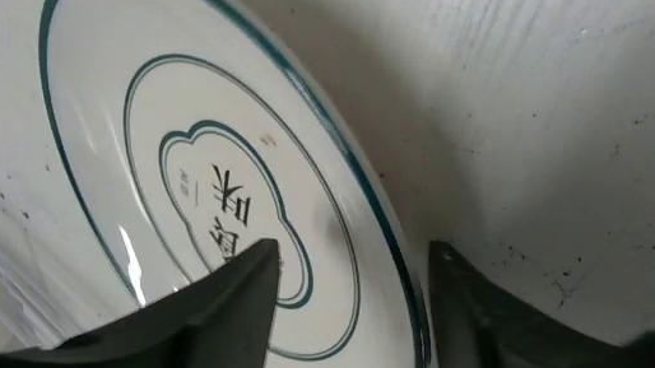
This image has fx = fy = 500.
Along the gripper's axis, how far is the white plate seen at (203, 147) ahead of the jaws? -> 5 centimetres
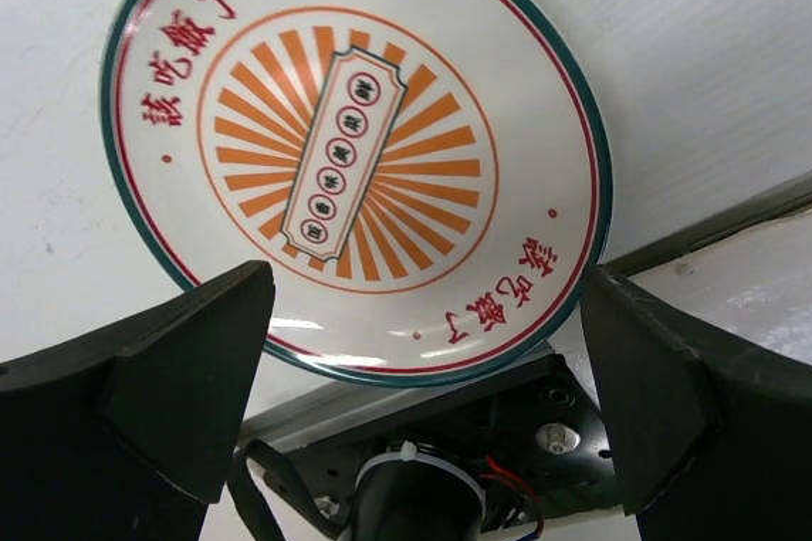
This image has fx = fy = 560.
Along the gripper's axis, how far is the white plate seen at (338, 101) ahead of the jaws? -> 7 centimetres
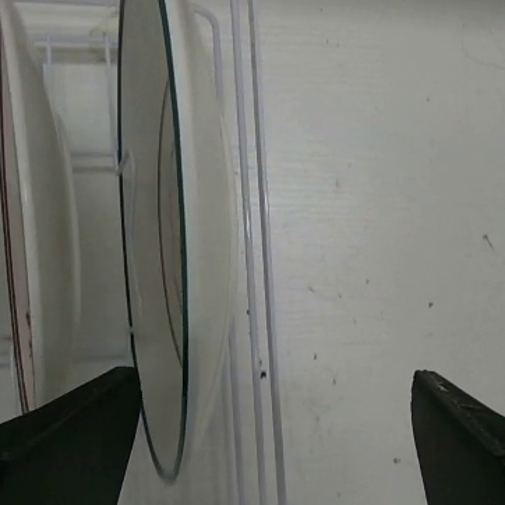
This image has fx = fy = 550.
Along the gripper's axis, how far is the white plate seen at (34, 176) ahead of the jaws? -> 4 centimetres
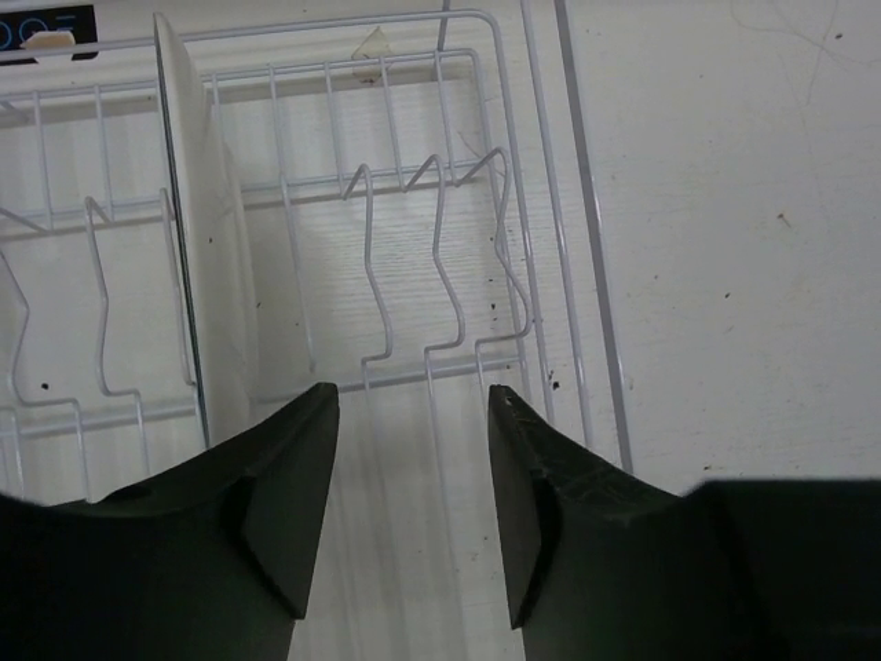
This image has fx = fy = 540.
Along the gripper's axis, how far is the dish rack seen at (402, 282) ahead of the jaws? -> 14 centimetres
